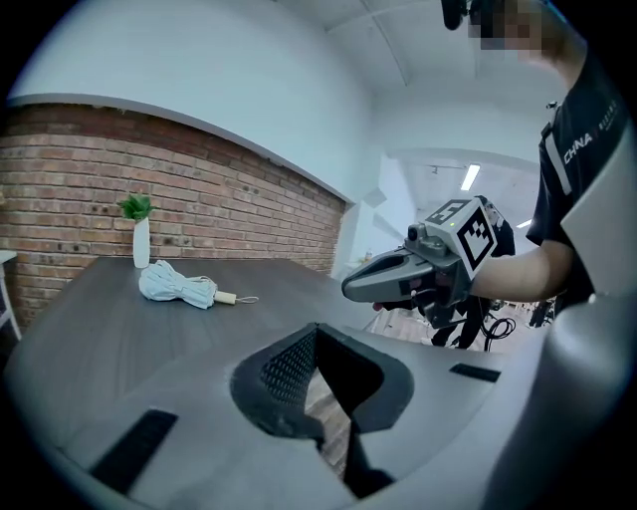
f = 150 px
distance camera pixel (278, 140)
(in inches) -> 30 in.
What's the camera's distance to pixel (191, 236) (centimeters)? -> 66 cm.
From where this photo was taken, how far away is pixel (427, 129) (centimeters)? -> 117 cm.
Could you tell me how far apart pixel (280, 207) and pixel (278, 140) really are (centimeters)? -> 45 cm.
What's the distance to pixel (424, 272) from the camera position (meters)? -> 0.14 m.
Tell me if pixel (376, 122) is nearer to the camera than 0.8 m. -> No.
